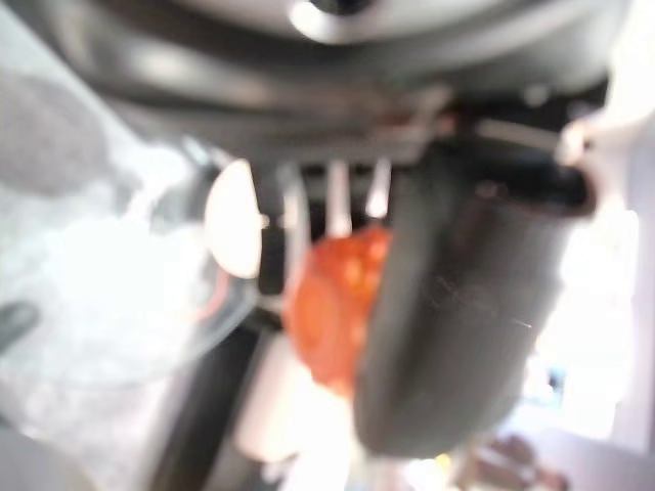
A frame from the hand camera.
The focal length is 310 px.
Question: Give me the direct distance from the spot at 121,332 to the spot at 49,274. Give it in metres. Number only.
Answer: 0.103

Question: Work out how far the spot at 121,332 is from the camera's viewpoint. Give it in metres. Number only.
Answer: 0.368

Question: Is the distance from the camera to the spot at 391,202 greater than the distance to the spot at 492,409? Yes or no?
Answer: yes

Question: How far from the camera would you say the spot at 188,338 is in metres? Number only.
Answer: 0.452

Question: Compute the depth of the spot at 49,274 in camera coordinates. Give it in metres. Number only.
Answer: 0.299

Question: Quick one: depth of the spot at 71,277 in metres? Number only.
Answer: 0.315

